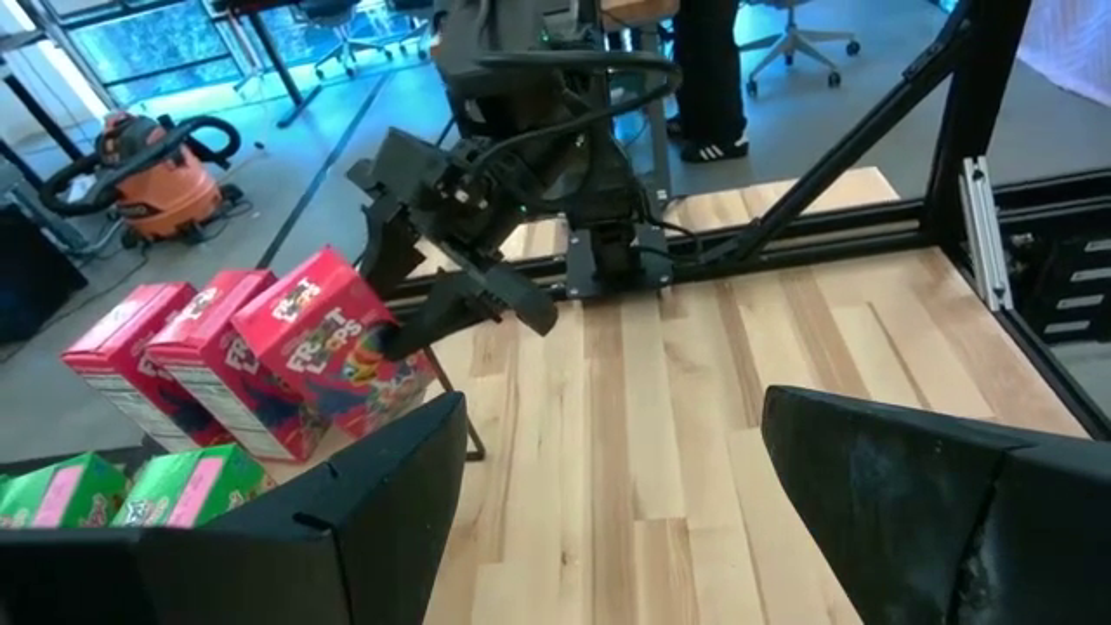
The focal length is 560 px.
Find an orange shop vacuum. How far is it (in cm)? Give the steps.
Position in the image: (144, 164)
Edge pixels: (141, 117), (141, 242)
Apparent size = 242 − 117 = 125 px
Actual size ≈ 68.1 cm
Distance from the camera = focal length × actual size ÷ apparent size = 560 × 68.1 ÷ 125 = 305.1 cm
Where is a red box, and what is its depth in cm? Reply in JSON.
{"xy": [106, 356], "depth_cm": 32.8}
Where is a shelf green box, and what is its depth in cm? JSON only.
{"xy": [198, 483], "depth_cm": 23.9}
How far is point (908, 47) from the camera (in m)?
3.039
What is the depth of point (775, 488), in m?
0.469
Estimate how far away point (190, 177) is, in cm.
303.9
